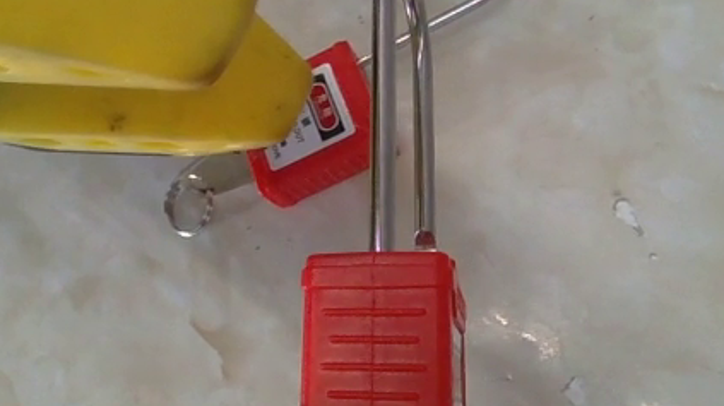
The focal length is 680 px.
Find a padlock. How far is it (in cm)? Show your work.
Position in the image: (380, 398)
Edge pixels: (303, 280), (456, 280)
Apparent span = 456 - 303 = 153 px
Actual span ~ 2.0 cm
Depth = focal length * actual span / apparent span = 680 * 2.0 / 153 = 8.9 cm
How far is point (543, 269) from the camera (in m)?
0.203
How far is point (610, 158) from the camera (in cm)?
20.5
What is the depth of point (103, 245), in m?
0.254
